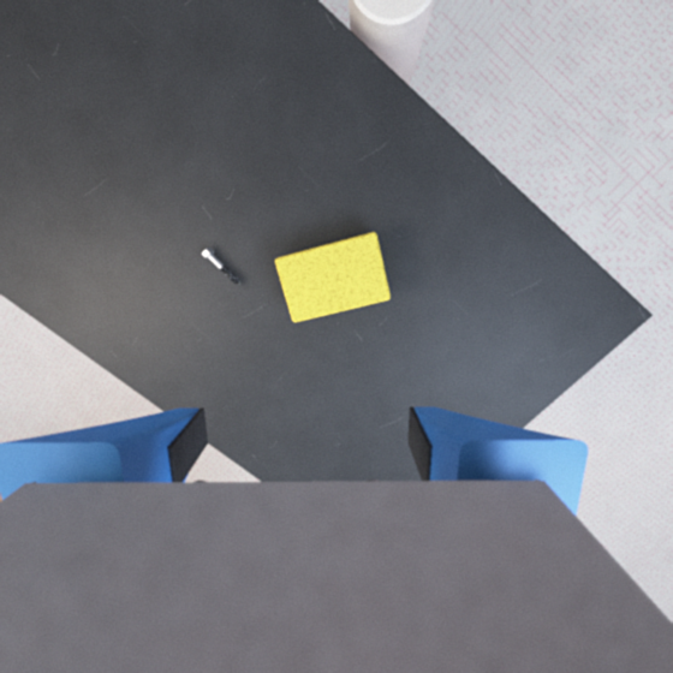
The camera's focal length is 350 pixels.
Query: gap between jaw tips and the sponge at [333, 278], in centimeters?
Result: About 28.2 centimeters
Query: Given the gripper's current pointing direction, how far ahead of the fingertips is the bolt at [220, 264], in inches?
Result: About 12.6 inches
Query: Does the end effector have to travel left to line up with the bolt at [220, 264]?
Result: Yes
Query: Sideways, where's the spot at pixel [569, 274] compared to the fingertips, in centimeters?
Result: Right: 27.7 centimeters
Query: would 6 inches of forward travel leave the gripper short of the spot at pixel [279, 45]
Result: Yes
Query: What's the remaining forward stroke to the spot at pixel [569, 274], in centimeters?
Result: About 30.0 centimeters
